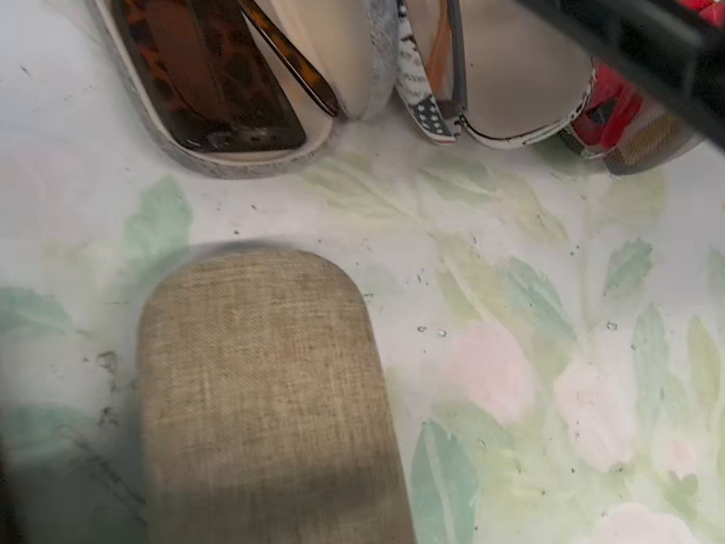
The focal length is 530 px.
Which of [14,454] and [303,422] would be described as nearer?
[303,422]

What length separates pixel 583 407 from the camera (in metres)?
0.20

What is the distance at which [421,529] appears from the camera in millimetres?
178

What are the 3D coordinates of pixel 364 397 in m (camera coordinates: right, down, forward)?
(0.002, 0.033, 0.150)

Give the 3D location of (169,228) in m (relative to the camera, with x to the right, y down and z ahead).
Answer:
(-0.057, -0.013, 0.192)

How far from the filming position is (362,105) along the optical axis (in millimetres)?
181

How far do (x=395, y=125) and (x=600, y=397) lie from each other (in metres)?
0.14

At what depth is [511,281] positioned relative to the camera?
0.22m

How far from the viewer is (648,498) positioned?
19.9cm

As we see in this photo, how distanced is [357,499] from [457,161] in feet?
0.46

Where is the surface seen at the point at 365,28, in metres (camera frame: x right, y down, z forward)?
(0.003, -0.069, 0.167)

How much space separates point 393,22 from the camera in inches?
6.11

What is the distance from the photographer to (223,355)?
0.15 meters

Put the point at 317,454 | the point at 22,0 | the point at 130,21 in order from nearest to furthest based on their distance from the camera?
the point at 317,454 → the point at 130,21 → the point at 22,0

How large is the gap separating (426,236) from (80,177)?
0.11m

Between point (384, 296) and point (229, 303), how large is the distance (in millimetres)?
65

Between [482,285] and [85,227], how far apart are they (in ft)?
0.43

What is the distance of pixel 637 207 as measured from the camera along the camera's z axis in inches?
9.82

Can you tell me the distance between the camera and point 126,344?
0.18 m

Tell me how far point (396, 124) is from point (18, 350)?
140 millimetres

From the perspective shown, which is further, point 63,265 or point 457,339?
point 457,339

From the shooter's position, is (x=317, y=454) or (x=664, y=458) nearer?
(x=317, y=454)

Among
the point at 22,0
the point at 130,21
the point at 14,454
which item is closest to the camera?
the point at 14,454
